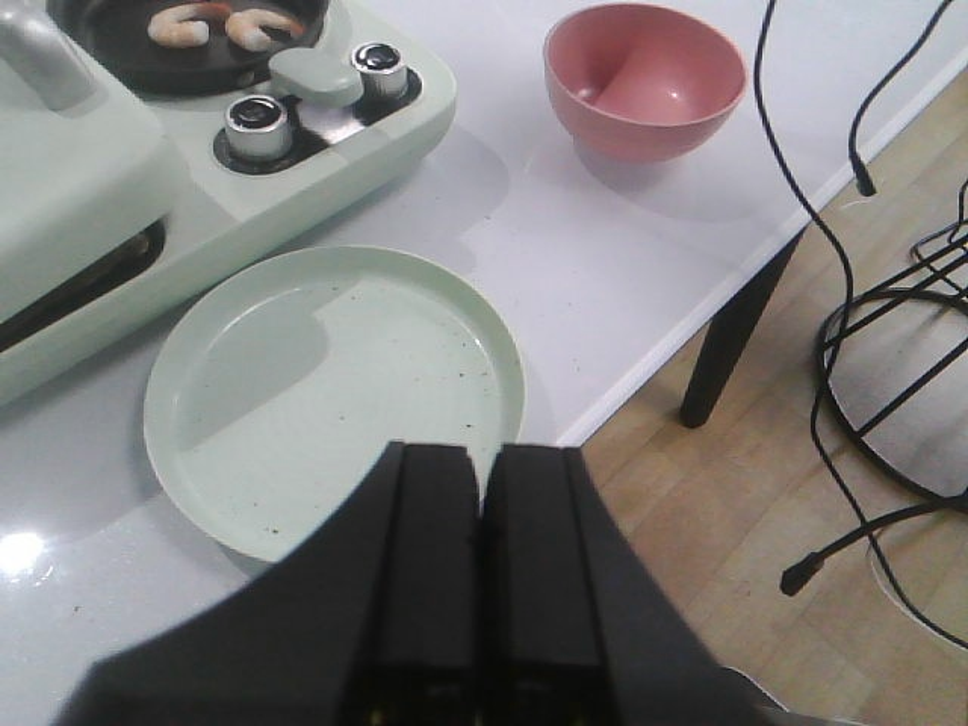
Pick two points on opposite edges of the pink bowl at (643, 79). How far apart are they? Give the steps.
Actual size ≈ 13.2 cm
Edges: (546, 82), (746, 82)
Size in the image = 746 − 546 = 200 px
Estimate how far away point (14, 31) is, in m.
0.310
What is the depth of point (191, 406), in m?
0.374
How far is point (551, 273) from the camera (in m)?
0.453
